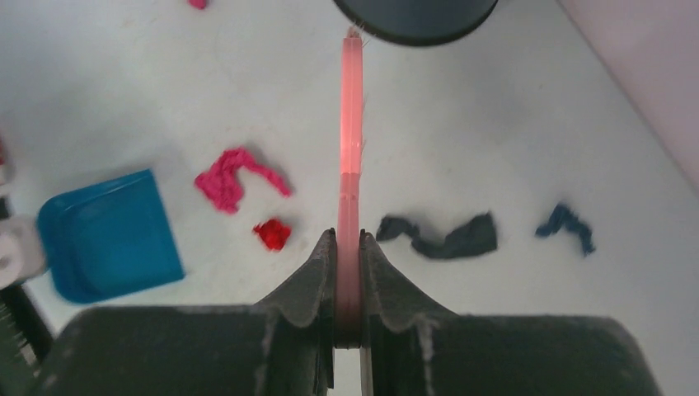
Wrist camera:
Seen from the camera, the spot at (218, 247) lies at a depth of 391 millimeters.
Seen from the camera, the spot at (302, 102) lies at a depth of 413 millimeters.
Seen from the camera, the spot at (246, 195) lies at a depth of 398 millimeters.
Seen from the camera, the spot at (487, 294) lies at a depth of 405 millimeters.
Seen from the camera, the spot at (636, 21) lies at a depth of 384 millimeters.
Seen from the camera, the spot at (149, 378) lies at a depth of 30 millimeters.
